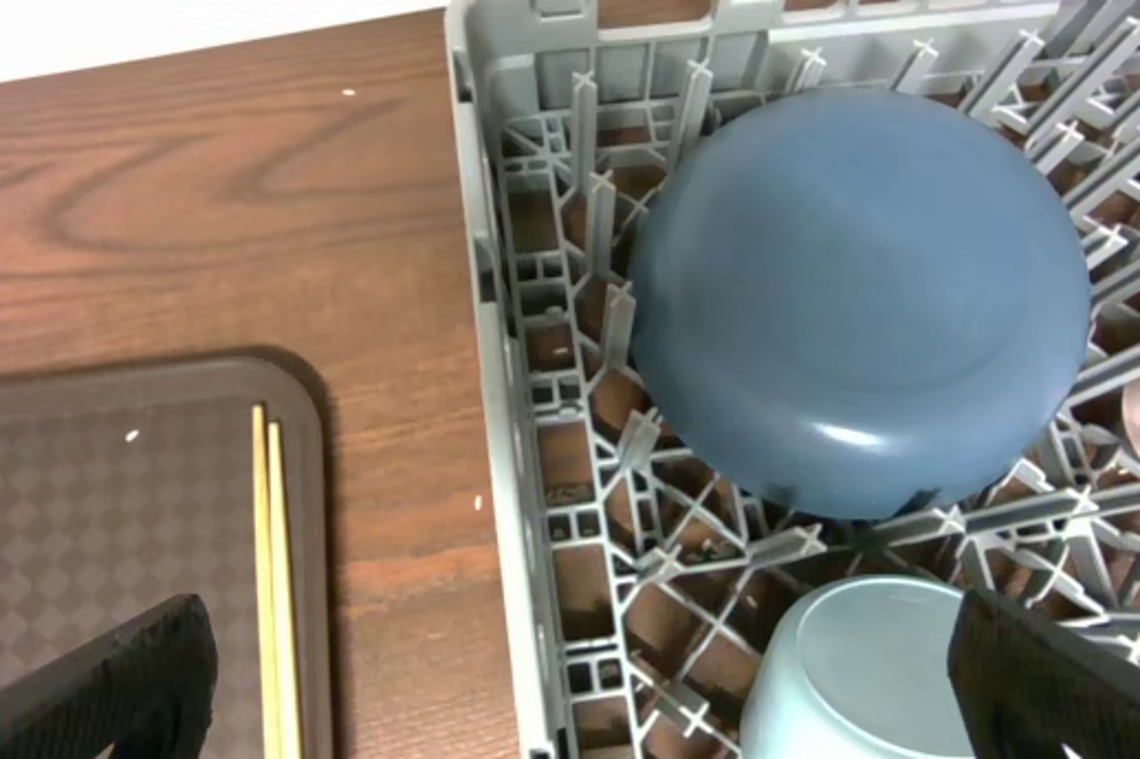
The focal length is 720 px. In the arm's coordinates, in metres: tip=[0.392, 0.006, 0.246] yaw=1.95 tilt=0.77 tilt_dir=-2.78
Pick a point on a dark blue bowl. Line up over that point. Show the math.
Dark blue bowl: pixel (861, 273)
Spot straight below the gripper: (584, 650)
Error right in the image ≈ 0.108 m
Error up in the image ≈ 0.140 m
Image right, in the arm's axes = (cos(yaw), sin(yaw)) = (cos(1.95), sin(1.95)) = (-0.370, 0.929)
Image up, in the arm's axes = (-sin(yaw), cos(yaw)) = (-0.929, -0.370)
Move = error right × image right + error up × image up = 0.108 × (-0.370, 0.929) + 0.140 × (-0.929, -0.370) = (-0.170, 0.049) m
Goal = tip + move = (0.392, 0.006) + (-0.170, 0.049) = (0.222, 0.055) m
Length of the move = √((-0.170)² + 0.049²) = 0.177 m
Lined up already (within 0.02 m)? 0.177 ≥ 0.02, so no
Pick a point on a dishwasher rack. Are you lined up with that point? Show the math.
Dishwasher rack: pixel (661, 568)
Spot straight below the gripper: (584, 650)
Error right in the image ≈ 0.035 m
Error up in the image ≈ 0.036 m
Image right, in the arm's axes = (cos(yaw), sin(yaw)) = (cos(1.95), sin(1.95)) = (-0.370, 0.929)
Image up, in the arm's axes = (-sin(yaw), cos(yaw)) = (-0.929, -0.370)
Move = error right × image right + error up × image up = 0.035 × (-0.370, 0.929) + 0.036 × (-0.929, -0.370) = (-0.046, 0.019) m
Goal = tip + move = (0.392, 0.006) + (-0.046, 0.019) = (0.346, 0.025) m
Length of the move = √((-0.046)² + 0.019²) = 0.050 m
Lined up (within 0.02 m)? 0.050 ≥ 0.02, so no
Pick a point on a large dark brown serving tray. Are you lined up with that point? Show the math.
Large dark brown serving tray: pixel (73, 476)
Spot straight below the gripper: (584, 650)
Error right in the image ≈ -0.254 m
Error up in the image ≈ 0.080 m
Image right, in the arm's axes = (cos(yaw), sin(yaw)) = (cos(1.95), sin(1.95)) = (-0.370, 0.929)
Image up, in the arm's axes = (-sin(yaw), cos(yaw)) = (-0.929, -0.370)
Move = error right × image right + error up × image up = -0.254 × (-0.370, 0.929) + 0.080 × (-0.929, -0.370) = (0.020, -0.266) m
Goal = tip + move = (0.392, 0.006) + (0.020, -0.266) = (0.412, -0.260) m
Length of the move = √(0.020² + (-0.266)²) = 0.267 m
Lined up (within 0.02 m)? 0.267 ≥ 0.02, so no
